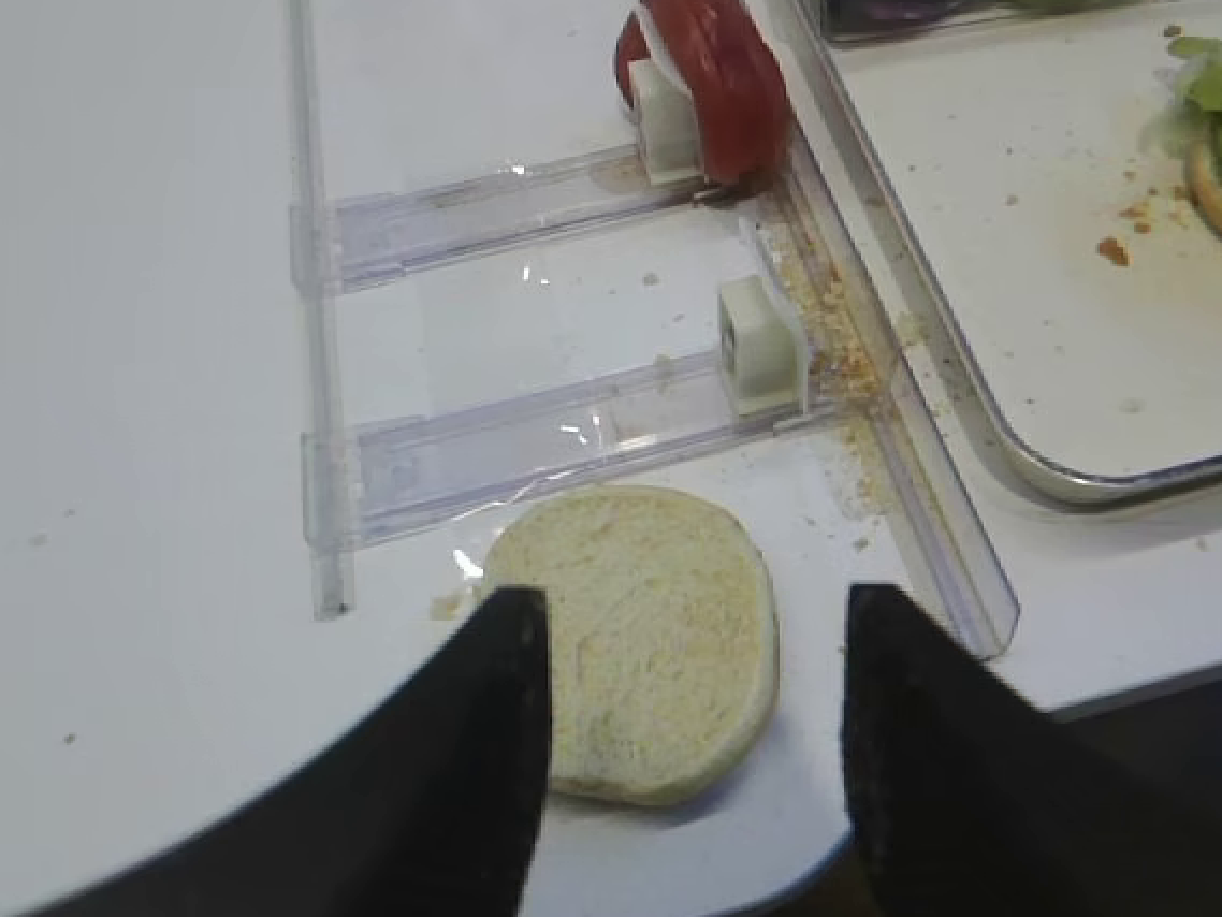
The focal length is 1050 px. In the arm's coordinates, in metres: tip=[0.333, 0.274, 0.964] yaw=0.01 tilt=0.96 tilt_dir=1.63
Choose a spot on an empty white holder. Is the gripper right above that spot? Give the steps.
Empty white holder: pixel (759, 342)
Going straight down, the gripper lands at: (733, 896)
Gap right in the image: about 0.012 m
Gap up in the image: about 0.137 m
Image right, in the arm's axes = (cos(yaw), sin(yaw)) = (cos(0.01), sin(0.01)) = (1.000, 0.010)
Image up, in the arm's axes = (-sin(yaw), cos(yaw)) = (-0.010, 1.000)
Move = gap right * image right + gap up * image up = 0.012 * (1.000, 0.010) + 0.137 * (-0.010, 1.000) = (0.011, 0.137) m
Target = tip + move = (0.333, 0.274) + (0.011, 0.137) = (0.344, 0.411) m
Distance to move = sqrt(0.011^2 + 0.137^2) = 0.137 m
Lined up (within 0.02 m)? 0.137 >= 0.02, so no
